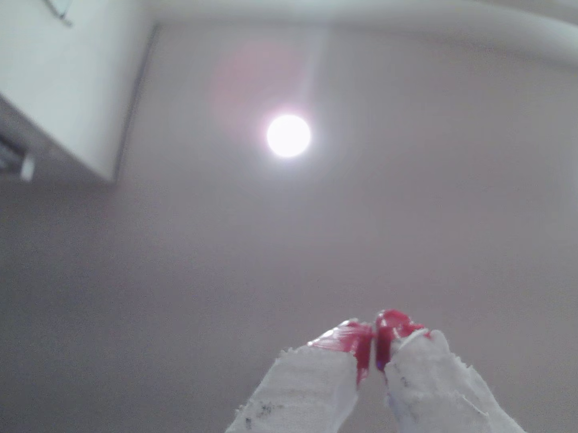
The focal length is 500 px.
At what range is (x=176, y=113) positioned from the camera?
1269 millimetres

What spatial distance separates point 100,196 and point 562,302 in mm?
1284

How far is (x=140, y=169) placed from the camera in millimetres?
1261

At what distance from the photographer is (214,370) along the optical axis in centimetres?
119.4

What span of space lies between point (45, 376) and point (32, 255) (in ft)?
1.19

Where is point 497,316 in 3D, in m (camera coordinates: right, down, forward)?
(0.528, 0.256, 1.153)

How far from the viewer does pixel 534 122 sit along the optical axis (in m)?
1.20

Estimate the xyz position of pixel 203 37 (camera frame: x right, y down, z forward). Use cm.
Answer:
(-24.8, -50.1, 128.7)

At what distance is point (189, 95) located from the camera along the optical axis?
1.27 metres

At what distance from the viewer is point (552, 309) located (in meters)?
1.14

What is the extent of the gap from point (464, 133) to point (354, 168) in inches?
12.09

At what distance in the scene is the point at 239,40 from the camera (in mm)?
1278

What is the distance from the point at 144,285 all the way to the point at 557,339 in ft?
3.64

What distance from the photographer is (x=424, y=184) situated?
3.953 ft

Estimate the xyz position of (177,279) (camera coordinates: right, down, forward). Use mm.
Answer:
(-285, 159, 1225)

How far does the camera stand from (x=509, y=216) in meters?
1.18

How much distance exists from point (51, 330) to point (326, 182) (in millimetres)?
894

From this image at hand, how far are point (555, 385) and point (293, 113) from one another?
1027mm
